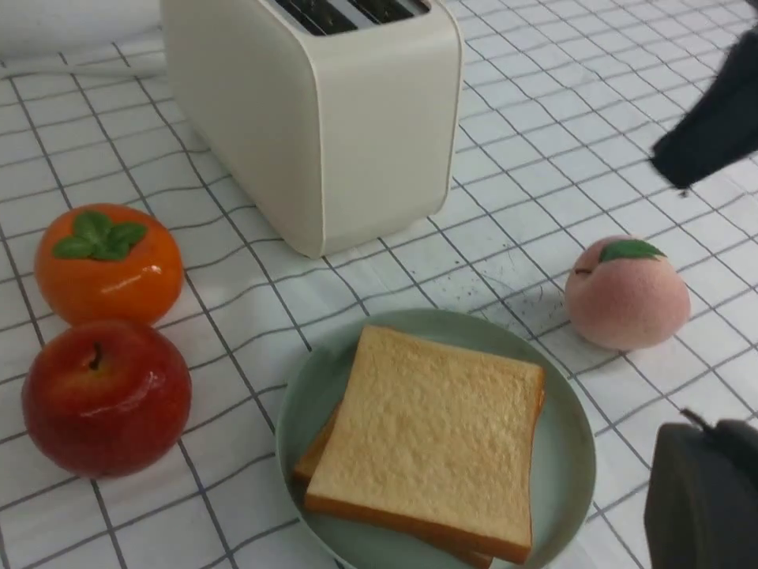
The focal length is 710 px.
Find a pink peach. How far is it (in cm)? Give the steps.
Position in the image: (626, 293)
Edge pixels: (588, 247), (657, 344)
Size in pixels = sqrt((657 - 588)^2 + (344 - 247)^2) = 119 px
True size ≈ 7.6 cm
Depth = focal length * true size / size in pixels = 710 * 7.6 / 119 = 45.3 cm
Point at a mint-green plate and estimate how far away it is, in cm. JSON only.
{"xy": [571, 466], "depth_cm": 41.5}
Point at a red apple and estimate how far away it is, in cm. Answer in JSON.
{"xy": [106, 395], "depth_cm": 33.7}
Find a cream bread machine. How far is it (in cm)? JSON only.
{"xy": [326, 142], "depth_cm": 41.3}
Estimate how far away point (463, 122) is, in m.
0.65
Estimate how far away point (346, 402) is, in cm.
39.4
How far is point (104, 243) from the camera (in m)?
0.41
